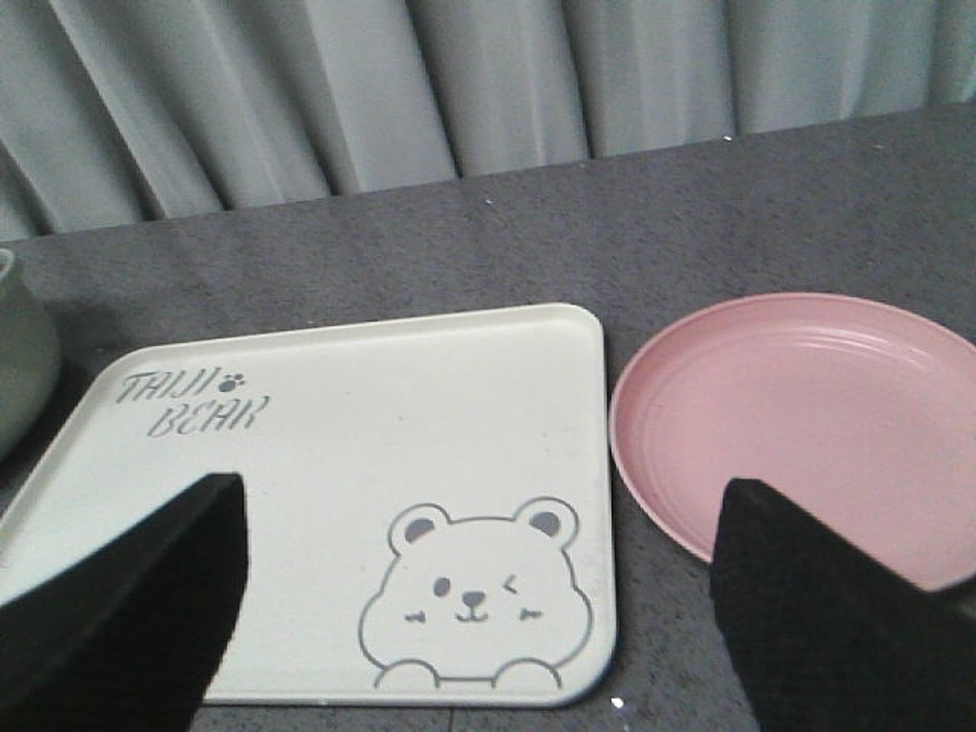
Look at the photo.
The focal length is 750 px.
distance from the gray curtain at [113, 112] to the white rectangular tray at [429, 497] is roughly 528 mm
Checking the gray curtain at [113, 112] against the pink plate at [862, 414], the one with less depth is the pink plate.
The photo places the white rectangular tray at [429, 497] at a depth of 435 mm.
